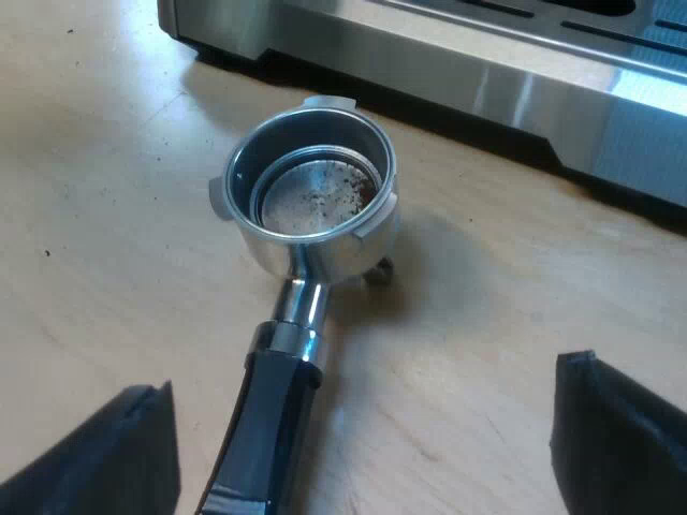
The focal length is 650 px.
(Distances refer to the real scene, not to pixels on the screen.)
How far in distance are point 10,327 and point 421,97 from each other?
0.205 meters

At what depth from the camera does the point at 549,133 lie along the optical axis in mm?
274

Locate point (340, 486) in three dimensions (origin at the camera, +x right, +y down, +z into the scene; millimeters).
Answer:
(-4, 73, 220)

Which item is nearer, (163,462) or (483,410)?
(163,462)

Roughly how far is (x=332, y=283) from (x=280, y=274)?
0.019 m

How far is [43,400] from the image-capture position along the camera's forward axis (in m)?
0.253

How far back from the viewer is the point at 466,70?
0.281 meters

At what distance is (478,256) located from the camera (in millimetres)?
275

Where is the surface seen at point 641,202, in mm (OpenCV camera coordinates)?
(124, -29, 284)

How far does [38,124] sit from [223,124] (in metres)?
0.107

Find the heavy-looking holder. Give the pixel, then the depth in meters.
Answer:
(311, 200), 0.241 meters

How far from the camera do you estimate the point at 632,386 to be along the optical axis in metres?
0.091

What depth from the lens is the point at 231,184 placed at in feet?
0.736

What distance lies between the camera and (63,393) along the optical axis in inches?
10.01

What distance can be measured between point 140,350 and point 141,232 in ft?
0.215

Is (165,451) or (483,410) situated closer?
(165,451)

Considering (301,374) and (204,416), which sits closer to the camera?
(301,374)

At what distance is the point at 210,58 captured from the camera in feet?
1.270
